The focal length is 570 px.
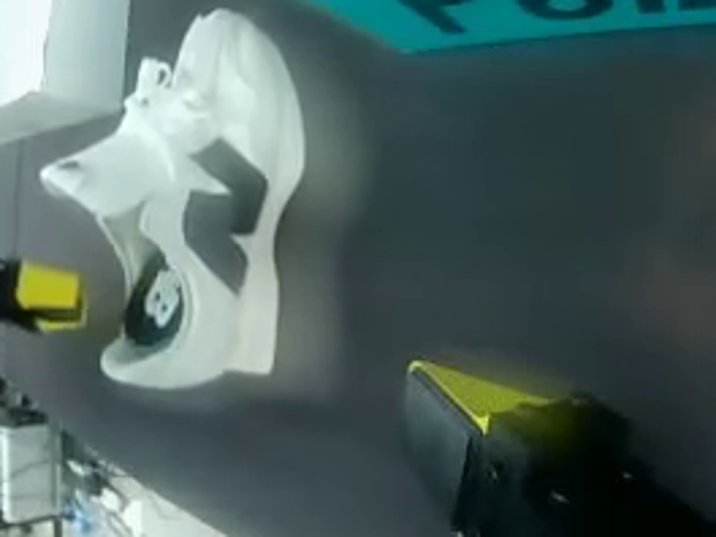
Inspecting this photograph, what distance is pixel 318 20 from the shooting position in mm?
401

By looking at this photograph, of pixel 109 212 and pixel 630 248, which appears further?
pixel 109 212

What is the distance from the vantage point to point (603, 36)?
0.289 m

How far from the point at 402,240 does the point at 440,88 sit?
9.9 centimetres

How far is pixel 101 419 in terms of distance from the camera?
579mm

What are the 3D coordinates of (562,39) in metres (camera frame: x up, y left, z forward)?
(0.124, -0.126, 0.302)

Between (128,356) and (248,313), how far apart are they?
90mm

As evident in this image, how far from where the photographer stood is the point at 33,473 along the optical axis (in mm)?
1846

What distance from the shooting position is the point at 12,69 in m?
0.664

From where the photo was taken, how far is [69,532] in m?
2.076

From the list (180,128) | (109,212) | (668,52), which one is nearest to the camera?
(668,52)

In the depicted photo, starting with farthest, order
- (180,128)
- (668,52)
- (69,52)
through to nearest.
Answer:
(69,52), (180,128), (668,52)

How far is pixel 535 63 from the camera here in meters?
0.315

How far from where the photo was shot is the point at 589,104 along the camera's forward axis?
0.981 ft

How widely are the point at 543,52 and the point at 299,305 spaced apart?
241mm

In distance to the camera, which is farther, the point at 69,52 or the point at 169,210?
the point at 69,52

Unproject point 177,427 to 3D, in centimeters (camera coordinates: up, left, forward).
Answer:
(-15.2, 15.9, 50.4)

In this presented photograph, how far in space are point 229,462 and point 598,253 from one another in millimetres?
336

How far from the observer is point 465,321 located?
0.350 meters

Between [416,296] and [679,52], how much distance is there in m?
0.218

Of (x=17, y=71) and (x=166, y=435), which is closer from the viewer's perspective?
(x=166, y=435)

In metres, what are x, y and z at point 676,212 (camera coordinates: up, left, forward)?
(0.020, -0.175, 0.276)

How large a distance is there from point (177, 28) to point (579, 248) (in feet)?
1.355
